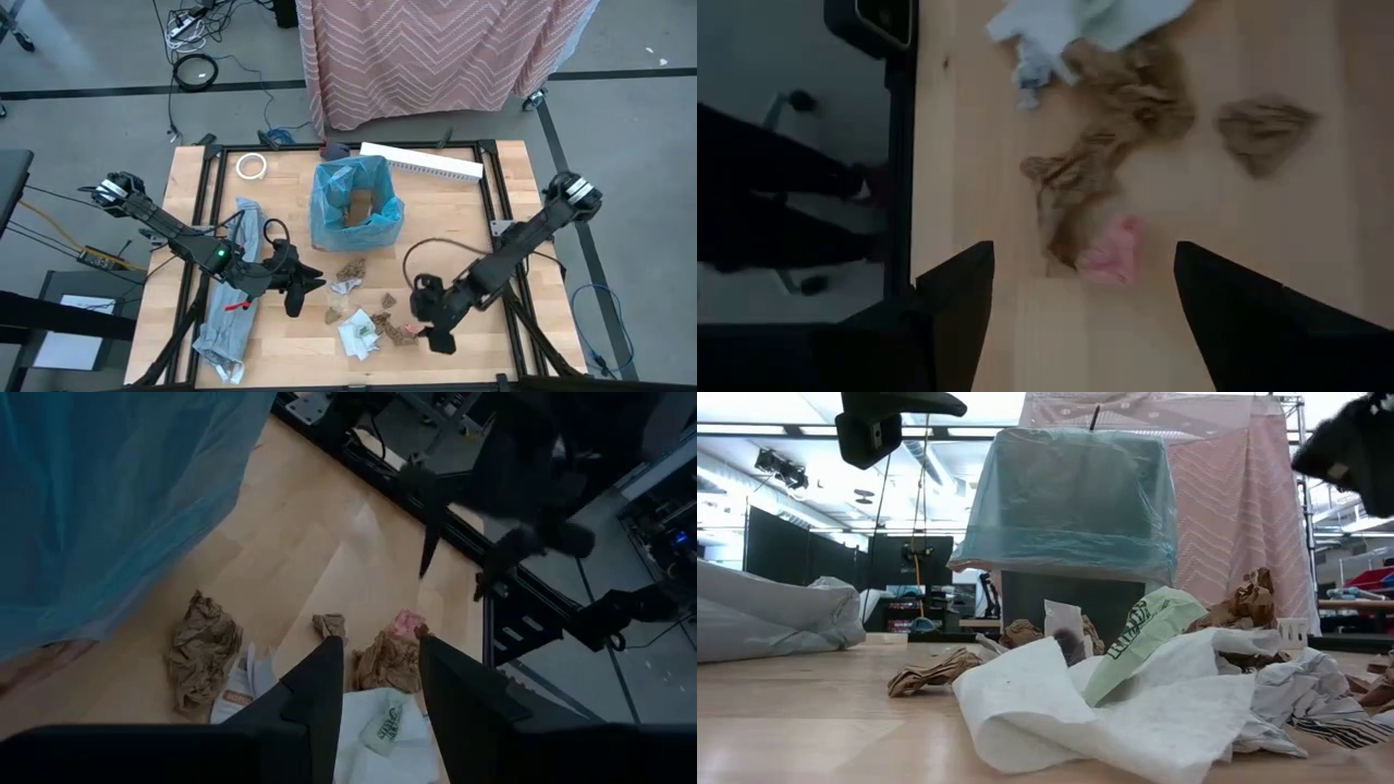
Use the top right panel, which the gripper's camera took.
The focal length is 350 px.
1. How far off is the pink-red scrap at pixel <1114, 252> from the hand's fingertips? Give it in cm.
roughly 7.9 cm
2. What's the distance from the claw tips to the brown scrap at pixel <1072, 186>? Give it in cm.
roughly 9.7 cm
